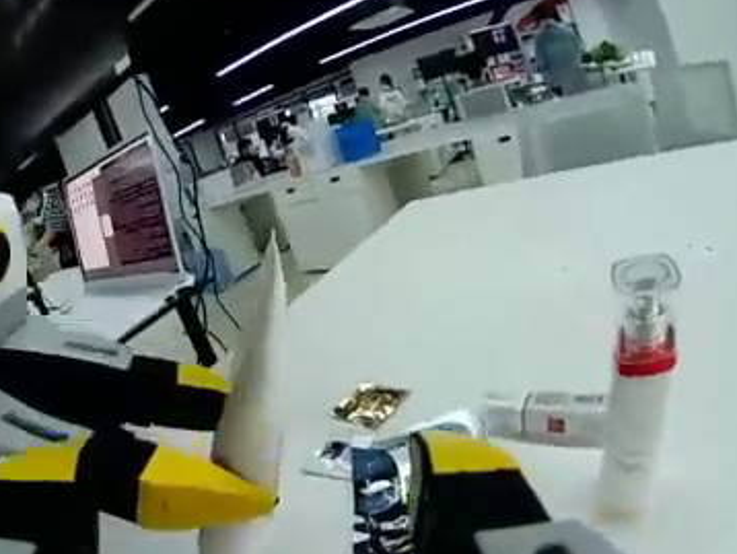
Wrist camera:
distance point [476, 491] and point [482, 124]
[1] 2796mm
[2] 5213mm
1
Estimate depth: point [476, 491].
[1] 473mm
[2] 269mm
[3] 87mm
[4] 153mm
3
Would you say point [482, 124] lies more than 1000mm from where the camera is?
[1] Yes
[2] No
1
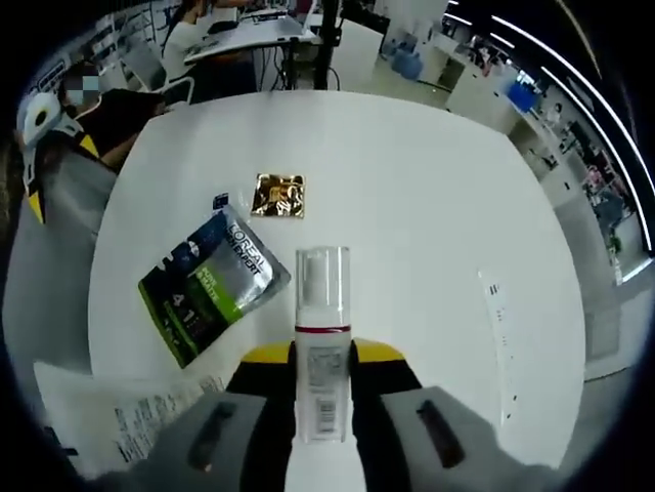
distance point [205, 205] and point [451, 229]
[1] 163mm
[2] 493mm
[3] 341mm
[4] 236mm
3
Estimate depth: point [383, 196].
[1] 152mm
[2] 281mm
2
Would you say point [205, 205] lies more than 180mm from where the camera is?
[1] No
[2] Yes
2
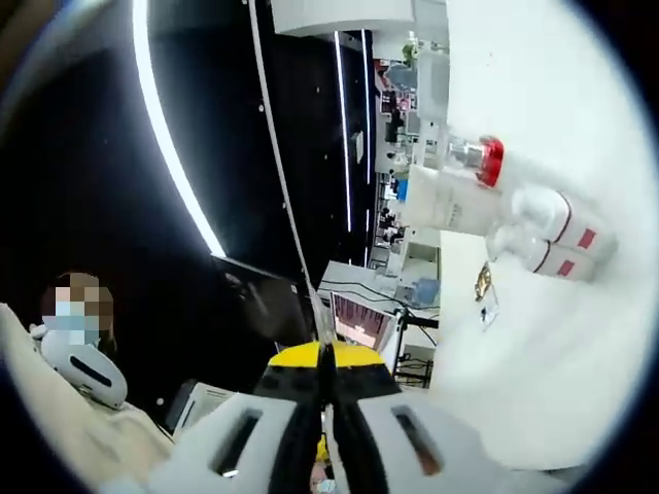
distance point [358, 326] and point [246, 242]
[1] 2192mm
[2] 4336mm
1
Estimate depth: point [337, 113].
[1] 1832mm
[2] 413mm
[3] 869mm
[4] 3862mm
4
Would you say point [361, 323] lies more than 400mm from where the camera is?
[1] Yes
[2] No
1
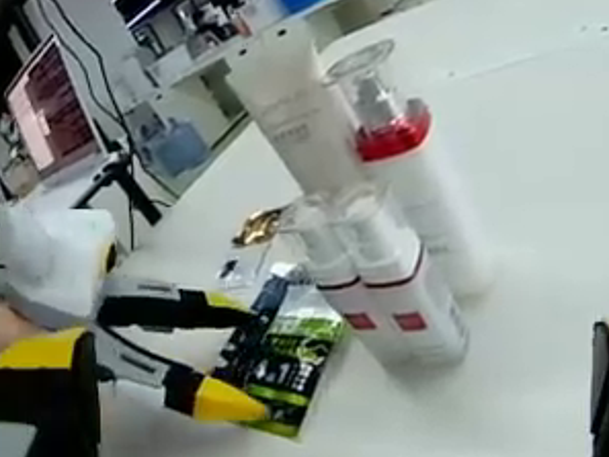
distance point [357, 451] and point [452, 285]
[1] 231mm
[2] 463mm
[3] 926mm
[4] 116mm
4
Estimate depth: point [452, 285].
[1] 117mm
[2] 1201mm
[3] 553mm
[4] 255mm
4
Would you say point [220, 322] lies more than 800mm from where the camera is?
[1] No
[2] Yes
1
